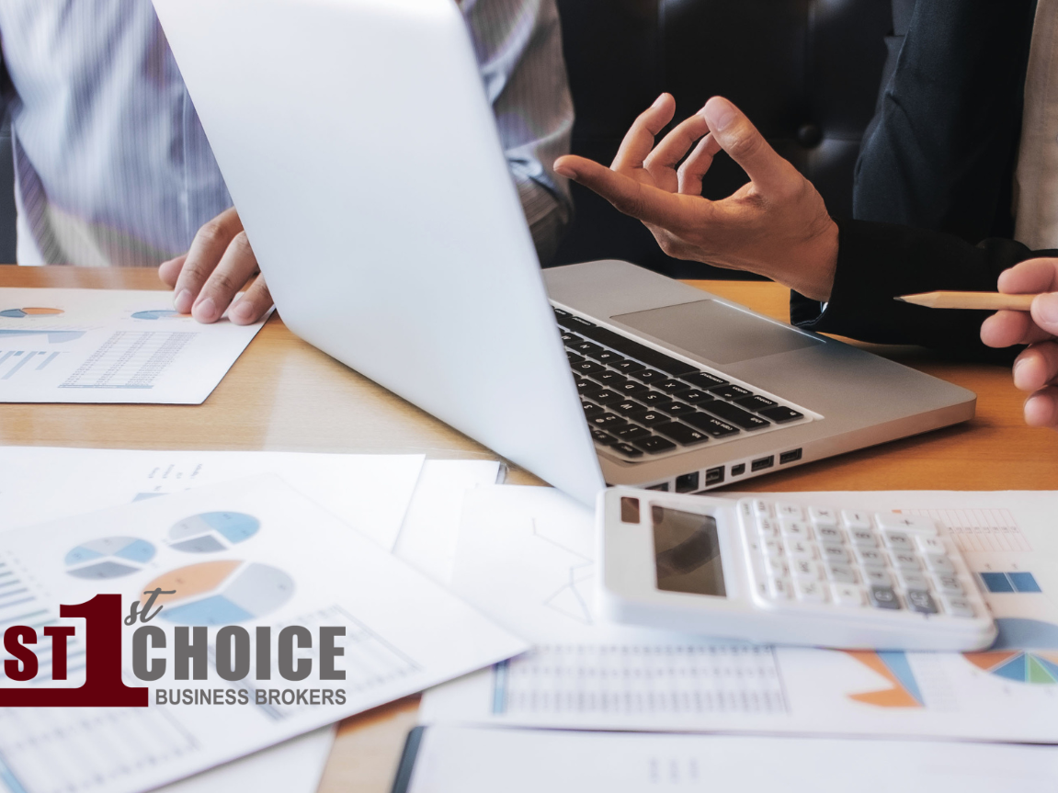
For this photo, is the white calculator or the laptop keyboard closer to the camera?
white calculator
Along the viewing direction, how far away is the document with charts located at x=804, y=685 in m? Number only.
0.487
